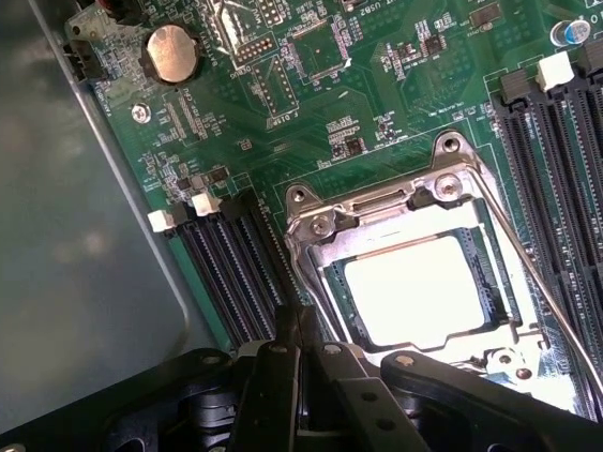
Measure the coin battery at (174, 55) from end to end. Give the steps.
Actual size ≈ 2.0 cm
Endpoints: (160, 26), (186, 78)
Size in the image = √((186 − 160)² + (78 − 26)²) = 58 px
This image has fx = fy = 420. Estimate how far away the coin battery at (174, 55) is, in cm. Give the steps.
Depth = focal length × actual size / size in the image = 420 × 2.0 / 58 = 14.5 cm
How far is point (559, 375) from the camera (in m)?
0.156
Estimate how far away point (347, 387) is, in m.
0.088
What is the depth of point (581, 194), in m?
0.132
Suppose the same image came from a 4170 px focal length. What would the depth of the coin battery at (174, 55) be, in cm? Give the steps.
Depth = focal length × actual size / size in the image = 4170 × 2.0 / 58 = 143.8 cm
